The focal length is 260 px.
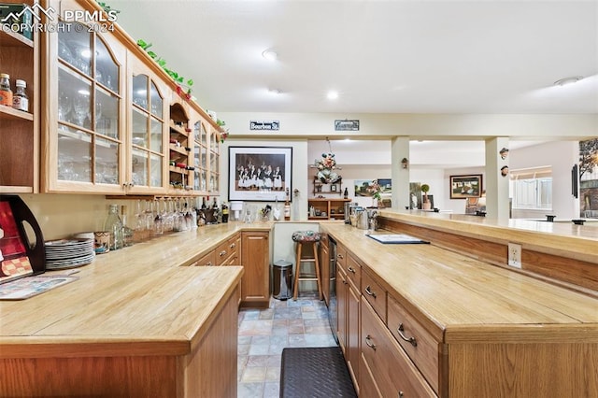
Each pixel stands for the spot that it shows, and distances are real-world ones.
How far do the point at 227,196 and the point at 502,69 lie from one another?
362 centimetres

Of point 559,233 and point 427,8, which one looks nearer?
point 559,233

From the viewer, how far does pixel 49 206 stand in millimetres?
1420

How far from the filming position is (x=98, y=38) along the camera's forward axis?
134cm

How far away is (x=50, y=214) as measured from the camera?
143 centimetres

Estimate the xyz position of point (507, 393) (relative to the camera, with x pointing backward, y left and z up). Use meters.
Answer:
(-0.70, -0.56, -0.52)

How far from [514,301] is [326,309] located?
2.50m

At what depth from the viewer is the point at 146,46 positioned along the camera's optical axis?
1706 millimetres

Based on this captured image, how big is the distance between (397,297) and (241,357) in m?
1.76

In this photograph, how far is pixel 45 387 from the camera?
0.65m

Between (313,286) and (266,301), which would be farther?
(313,286)

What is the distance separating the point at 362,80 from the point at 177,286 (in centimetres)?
269

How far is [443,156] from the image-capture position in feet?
23.1

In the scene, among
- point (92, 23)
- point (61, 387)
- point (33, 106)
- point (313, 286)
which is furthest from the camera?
point (313, 286)

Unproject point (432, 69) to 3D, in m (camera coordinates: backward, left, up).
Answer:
(-2.62, -1.33, 1.30)

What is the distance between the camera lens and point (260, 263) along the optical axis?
3.16m

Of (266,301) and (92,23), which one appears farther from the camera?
(266,301)

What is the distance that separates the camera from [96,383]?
0.66 m

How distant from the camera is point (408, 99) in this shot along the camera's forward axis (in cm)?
337

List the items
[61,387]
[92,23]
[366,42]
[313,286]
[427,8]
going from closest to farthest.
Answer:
1. [61,387]
2. [92,23]
3. [427,8]
4. [366,42]
5. [313,286]

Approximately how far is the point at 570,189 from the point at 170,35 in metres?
7.74

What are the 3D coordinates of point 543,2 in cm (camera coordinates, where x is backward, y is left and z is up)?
(-176, -165, 133)

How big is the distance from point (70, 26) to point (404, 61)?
8.04ft
